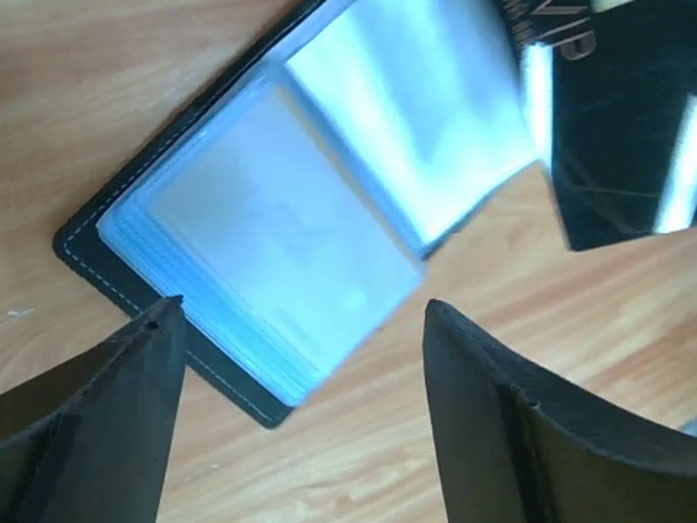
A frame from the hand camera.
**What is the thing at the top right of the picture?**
It is a shiny black card-like object with some lettering on it.

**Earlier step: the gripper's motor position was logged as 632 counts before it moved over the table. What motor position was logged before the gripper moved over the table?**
632 counts

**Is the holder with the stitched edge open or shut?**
Open

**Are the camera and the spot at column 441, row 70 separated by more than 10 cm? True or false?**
True.

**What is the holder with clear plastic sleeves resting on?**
It is resting on a light brown surface with a wood grain.

